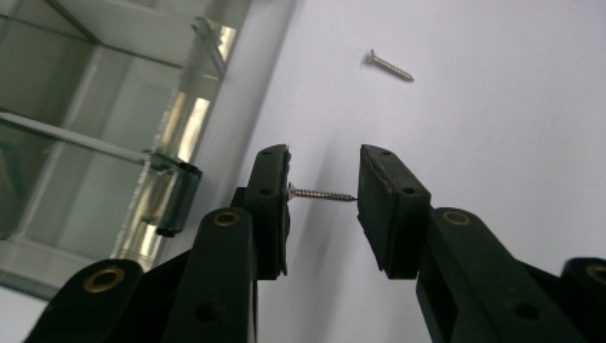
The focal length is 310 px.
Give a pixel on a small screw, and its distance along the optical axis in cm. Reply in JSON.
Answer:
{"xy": [323, 195], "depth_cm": 13.4}

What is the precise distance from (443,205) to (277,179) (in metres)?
0.09

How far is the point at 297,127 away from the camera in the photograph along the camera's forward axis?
0.14 metres

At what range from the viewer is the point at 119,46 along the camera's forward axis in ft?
0.46

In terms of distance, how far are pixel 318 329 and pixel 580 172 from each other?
13.7 centimetres

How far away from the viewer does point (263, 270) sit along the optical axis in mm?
74

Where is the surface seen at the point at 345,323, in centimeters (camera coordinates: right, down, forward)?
(1.8, 6.3, 12.6)

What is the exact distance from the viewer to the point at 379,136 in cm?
14.0

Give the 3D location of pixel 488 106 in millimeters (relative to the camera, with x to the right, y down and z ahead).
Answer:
(87, -30, 143)

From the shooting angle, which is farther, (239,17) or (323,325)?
(239,17)

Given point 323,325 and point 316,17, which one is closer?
point 323,325

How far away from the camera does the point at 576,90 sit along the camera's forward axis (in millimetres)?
146

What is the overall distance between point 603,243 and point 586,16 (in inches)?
4.32

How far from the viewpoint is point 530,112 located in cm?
14.3

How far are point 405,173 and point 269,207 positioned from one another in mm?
38

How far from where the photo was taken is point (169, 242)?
0.13m

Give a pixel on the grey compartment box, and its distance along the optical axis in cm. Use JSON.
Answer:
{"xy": [93, 122], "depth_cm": 13.9}

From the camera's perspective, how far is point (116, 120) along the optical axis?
0.456 feet
